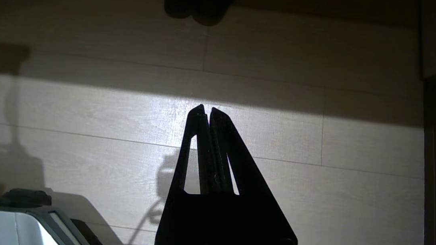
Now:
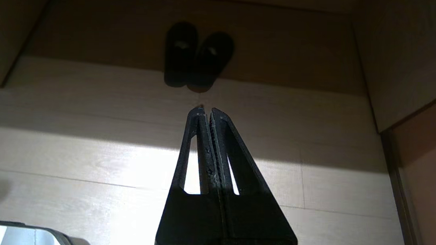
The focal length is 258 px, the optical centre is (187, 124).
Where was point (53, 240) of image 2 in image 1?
[37, 225]
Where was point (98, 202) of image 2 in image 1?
[94, 157]
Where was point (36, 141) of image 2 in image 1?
[17, 88]
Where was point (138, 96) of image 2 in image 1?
[132, 30]
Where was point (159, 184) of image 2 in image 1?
[161, 138]
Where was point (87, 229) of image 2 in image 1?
[84, 185]
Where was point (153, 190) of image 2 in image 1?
[153, 145]
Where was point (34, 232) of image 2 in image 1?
[14, 216]
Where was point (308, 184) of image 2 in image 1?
[329, 138]
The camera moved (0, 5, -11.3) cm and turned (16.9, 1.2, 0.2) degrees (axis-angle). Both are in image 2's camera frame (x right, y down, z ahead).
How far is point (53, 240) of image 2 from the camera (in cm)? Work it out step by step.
Match in image 1: (37, 225)
Lens distortion: small
With the camera's turn undone = (37, 225) rotated by (-16.9, -1.2, -0.2) degrees = (1, 331)
Parallax in y = 331 - 240 = 91 px
Pixels from centre = 331 - 124 = 207 px
Depth = (focal length * move down - pixels from centre * move ahead) / parallax = (258 * 5 - 207 * (-11.3)) / 91 = (1290 - (-2339.1)) / 91 = 3629.1 / 91 = 39.9 cm
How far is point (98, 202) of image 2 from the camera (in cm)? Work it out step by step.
Match in image 1: (94, 157)
Lens distortion: small
With the camera's turn undone = (94, 157) rotated by (-16.9, -1.2, -0.2) degrees = (80, 241)
Parallax in y = 241 - 202 = 39 px
Pixels from centre = 241 - 124 = 117 px
Depth = (focal length * move down - pixels from centre * move ahead) / parallax = (258 * 5 - 117 * (-11.3)) / 39 = (1290 - (-1322.1)) / 39 = 2612.1 / 39 = 67.0 cm
